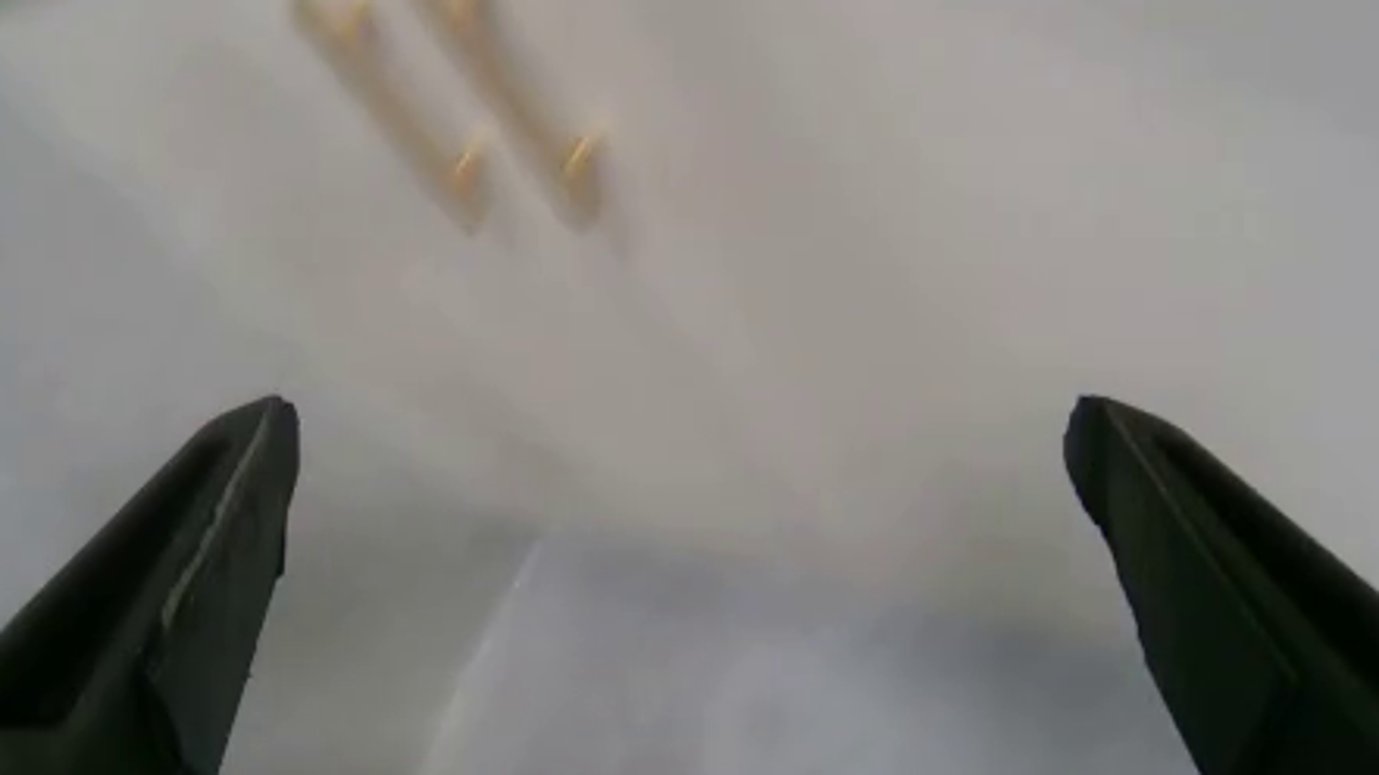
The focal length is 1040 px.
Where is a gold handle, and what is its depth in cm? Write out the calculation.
Position in the image: (345, 32)
Opposite edges: (334, 13), (486, 204)
Apparent size = sqrt((486 - 334)^2 + (204 - 13)^2) = 244 px
Real size: about 12.1 cm
Depth = focal length * real size / apparent size = 1040 * 12.1 / 244 = 51.6 cm
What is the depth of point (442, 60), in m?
0.490
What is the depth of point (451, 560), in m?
1.110
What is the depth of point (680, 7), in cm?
39.6
